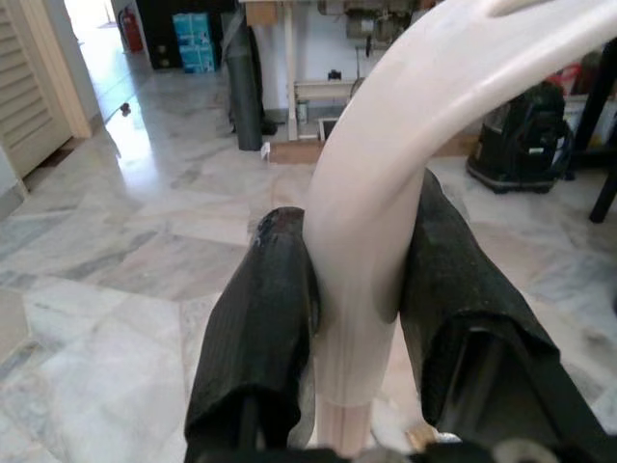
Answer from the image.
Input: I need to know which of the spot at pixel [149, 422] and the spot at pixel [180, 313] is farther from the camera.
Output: spot at pixel [180, 313]
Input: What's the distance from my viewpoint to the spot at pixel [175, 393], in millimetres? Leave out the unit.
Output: 882
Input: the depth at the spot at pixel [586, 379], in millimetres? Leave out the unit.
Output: 878
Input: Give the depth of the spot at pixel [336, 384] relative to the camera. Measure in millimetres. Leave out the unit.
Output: 101
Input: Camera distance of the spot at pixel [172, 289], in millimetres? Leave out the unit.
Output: 1160
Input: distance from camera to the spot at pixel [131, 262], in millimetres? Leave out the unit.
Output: 1276
